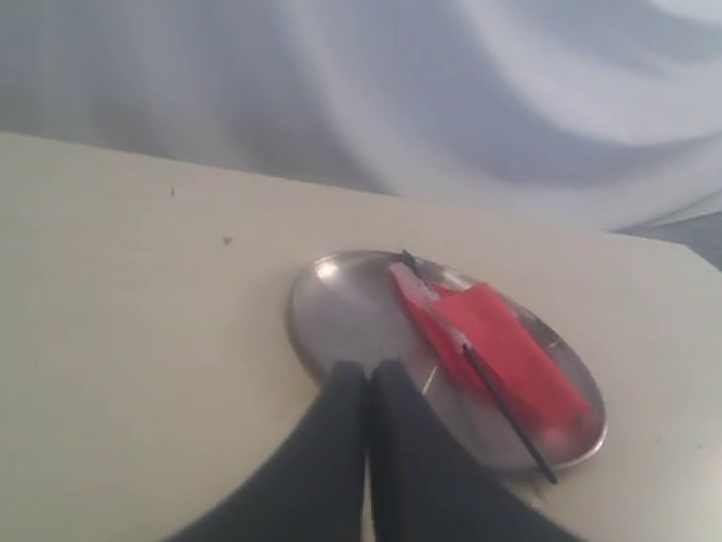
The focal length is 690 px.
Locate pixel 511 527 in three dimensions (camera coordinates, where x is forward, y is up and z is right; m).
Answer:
(0.068, -0.025, 0.015)

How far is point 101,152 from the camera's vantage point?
0.67 meters

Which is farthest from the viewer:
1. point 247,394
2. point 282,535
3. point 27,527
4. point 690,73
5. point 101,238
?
point 690,73

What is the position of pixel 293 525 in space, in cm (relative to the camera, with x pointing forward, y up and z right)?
(6.7, -2.4, -0.6)

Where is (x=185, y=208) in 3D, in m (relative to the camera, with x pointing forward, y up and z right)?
(0.625, 0.056, -0.159)

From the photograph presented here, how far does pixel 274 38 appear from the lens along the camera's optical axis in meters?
1.06

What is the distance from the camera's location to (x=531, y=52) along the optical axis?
131.2 cm

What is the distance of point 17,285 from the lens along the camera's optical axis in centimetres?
45.2

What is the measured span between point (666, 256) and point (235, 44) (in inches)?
28.61

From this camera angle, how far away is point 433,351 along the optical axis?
0.56 m

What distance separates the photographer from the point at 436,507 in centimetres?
7.2

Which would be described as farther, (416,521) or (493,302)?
(493,302)

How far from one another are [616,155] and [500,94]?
436mm

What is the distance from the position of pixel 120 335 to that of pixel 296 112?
77.6 centimetres

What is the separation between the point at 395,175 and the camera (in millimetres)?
1348

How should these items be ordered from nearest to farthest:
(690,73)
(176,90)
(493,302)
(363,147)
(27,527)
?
1. (27,527)
2. (493,302)
3. (176,90)
4. (363,147)
5. (690,73)

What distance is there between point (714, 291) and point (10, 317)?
0.89m

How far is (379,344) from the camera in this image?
541 millimetres

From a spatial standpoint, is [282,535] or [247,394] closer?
[282,535]

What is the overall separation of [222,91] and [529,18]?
0.60m

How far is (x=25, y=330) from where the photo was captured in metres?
0.42

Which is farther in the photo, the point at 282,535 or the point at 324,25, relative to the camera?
the point at 324,25

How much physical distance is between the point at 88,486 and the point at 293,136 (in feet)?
2.96
